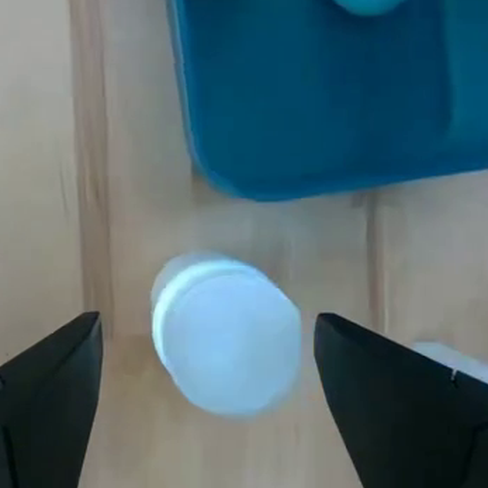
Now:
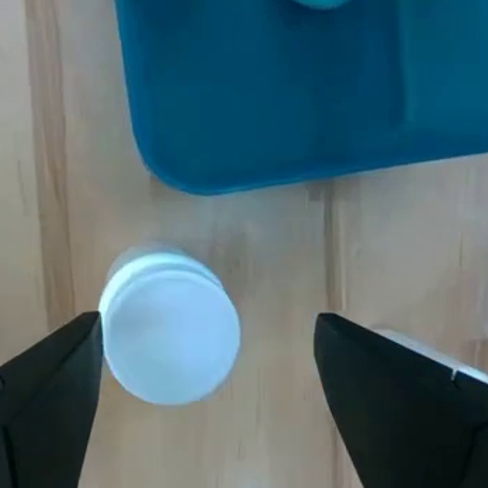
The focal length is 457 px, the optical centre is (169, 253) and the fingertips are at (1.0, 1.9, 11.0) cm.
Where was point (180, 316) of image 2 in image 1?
[240, 324]
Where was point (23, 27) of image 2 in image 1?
[67, 30]
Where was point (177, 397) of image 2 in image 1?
[237, 405]
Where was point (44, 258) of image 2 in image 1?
[84, 263]
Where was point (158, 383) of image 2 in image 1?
[219, 391]
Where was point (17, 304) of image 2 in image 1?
[57, 311]
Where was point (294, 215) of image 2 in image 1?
[336, 222]
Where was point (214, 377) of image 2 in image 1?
[275, 387]
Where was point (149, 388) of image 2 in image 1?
[209, 396]
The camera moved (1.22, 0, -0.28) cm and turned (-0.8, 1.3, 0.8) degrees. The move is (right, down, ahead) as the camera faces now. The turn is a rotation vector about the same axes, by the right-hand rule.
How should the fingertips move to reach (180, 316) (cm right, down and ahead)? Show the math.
Match in image 1: (240, 324)
Lens distortion: small
Corrected for the turn = (240, 324) rotated by (0.8, -1.3, -0.8) degrees = (230, 316)
Parallax in x = 230 - 180 = 50 px
Pixels from centre = 230 - 169 = 61 px
Depth = (focal length * move right - pixels from centre * move ahead) / parallax = (457 * 1.22 - 61 * (-0.28)) / 50 = (557.54 - (-17.08)) / 50 = 574.62 / 50 = 11.5 cm
Right of the camera = (x - centre x) * depth / focal length = (180 - 169) * 11.5 / 457 = 0.3 cm
Down from the camera = (y - centre y) * depth / focal length = (316 - 253) * 11.5 / 457 = 1.6 cm
Offset = (right, down, depth) - fingertips = (0.3, 1.6, 11.5) - (1.0, 1.9, 11.0) = (-0.7, -0.3, 0.5) cm
If I closed now, would that point be between the fingertips? maybe
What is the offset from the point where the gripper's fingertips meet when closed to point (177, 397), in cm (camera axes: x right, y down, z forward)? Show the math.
Match in image 1: (237, 405)
Lens distortion: small
Corrected for the turn = (237, 405) rotated by (0.8, -1.3, -0.8) degrees = (228, 397)
Parallax in x = 228 - 177 = 51 px
Pixels from centre = 228 - 169 = 59 px
Depth = (focal length * move right - pixels from centre * move ahead) / parallax = (457 * 1.22 - 59 * (-0.28)) / 51 = (557.54 - (-16.52)) / 51 = 574.06 / 51 = 11.3 cm
Right of the camera = (x - centre x) * depth / focal length = (177 - 169) * 11.3 / 457 = 0.2 cm
Down from the camera = (y - centre y) * depth / focal length = (397 - 253) * 11.3 / 457 = 3.6 cm
Offset = (right, down, depth) - fingertips = (0.2, 3.6, 11.3) - (1.0, 1.9, 11.0) = (-0.8, 1.7, 0.3) cm
If I closed now, would that point be between the fingertips? maybe
